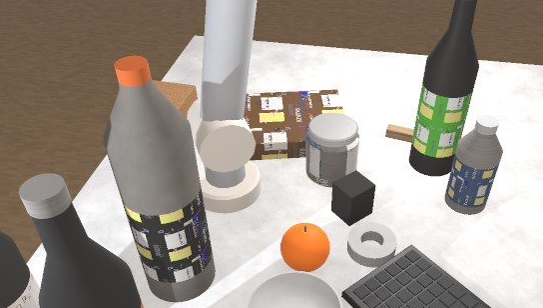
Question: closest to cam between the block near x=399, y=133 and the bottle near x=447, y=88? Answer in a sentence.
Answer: Looking at the block near x=399, y=133 and the bottle near x=447, y=88, what sits nearer the lens is the bottle.

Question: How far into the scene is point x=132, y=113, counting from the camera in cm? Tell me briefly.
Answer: The picture puts point x=132, y=113 at a depth of 50.5 cm.

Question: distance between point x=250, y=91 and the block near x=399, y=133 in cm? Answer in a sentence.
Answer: A straight line from point x=250, y=91 to the block near x=399, y=133 would be 32.2 cm long.

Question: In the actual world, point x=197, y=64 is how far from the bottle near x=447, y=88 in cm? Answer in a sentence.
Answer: The straight-line distance between point x=197, y=64 and the bottle near x=447, y=88 is 59.5 cm.

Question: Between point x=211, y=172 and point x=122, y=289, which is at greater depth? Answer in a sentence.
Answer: Between point x=211, y=172 and point x=122, y=289, the object deeper in the scene is point x=211, y=172.

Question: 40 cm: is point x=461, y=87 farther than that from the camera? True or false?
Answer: true

